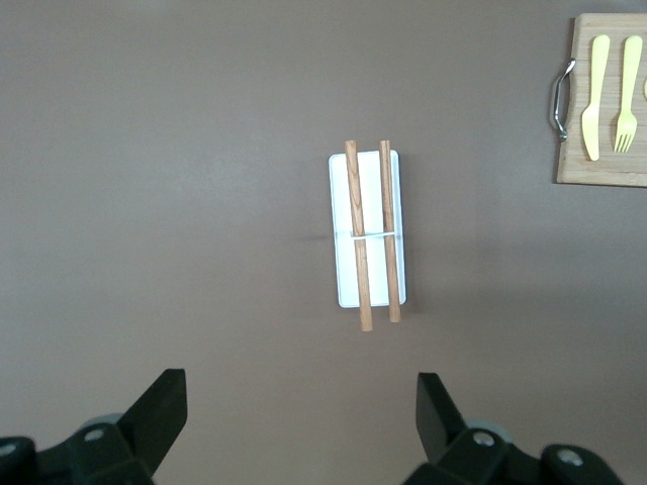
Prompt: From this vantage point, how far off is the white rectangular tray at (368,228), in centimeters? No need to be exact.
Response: Roughly 54 centimeters from the viewpoint.

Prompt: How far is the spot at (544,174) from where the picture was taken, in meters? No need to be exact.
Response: 0.59 meters or so.

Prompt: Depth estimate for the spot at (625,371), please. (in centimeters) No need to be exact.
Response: Somewhere near 61 centimeters.

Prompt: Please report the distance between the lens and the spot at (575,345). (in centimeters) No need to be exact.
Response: Around 62 centimeters.

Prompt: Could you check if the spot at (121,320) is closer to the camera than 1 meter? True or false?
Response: True

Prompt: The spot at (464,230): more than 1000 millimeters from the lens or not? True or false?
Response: False

